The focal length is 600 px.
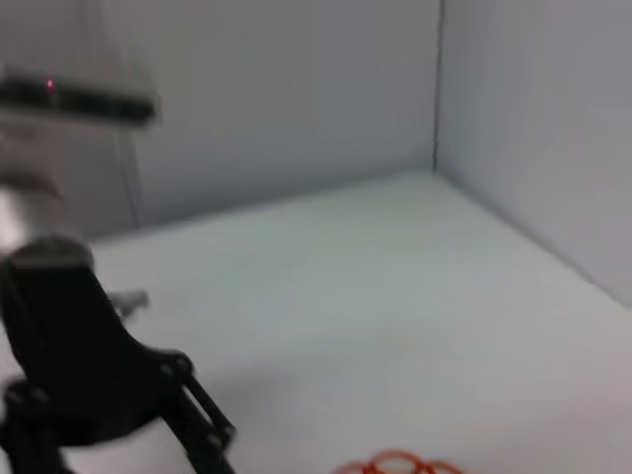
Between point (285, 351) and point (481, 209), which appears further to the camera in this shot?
point (481, 209)

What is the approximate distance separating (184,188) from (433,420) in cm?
43.8

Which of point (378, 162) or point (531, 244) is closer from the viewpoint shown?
point (531, 244)

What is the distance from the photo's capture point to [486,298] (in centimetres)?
52.0

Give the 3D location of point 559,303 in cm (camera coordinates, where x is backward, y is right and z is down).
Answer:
(-50.7, 19.9, 5.5)

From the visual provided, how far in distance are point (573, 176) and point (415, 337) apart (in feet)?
0.760

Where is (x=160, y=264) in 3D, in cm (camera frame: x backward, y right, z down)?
(-60.9, -16.5, 2.6)

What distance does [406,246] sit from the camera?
1.964 feet

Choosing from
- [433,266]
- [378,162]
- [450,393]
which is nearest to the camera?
[450,393]

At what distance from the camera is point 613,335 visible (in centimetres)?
47.0

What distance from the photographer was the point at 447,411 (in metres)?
0.420

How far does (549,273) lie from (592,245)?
0.047m

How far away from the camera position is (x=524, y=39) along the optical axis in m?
0.602

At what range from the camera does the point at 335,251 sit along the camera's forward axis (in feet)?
1.974

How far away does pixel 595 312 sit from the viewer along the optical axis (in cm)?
49.4

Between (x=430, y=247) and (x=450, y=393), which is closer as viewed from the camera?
(x=450, y=393)

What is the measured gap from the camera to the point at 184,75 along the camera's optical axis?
668 millimetres

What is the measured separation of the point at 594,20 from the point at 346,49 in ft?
0.922

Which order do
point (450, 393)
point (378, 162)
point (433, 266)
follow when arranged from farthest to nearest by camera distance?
1. point (378, 162)
2. point (433, 266)
3. point (450, 393)

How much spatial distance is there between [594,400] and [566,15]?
0.340 metres

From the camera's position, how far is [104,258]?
625 mm

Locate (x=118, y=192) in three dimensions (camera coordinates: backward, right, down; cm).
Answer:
(-70.7, -24.1, -5.4)

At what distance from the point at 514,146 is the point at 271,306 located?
12.65 inches
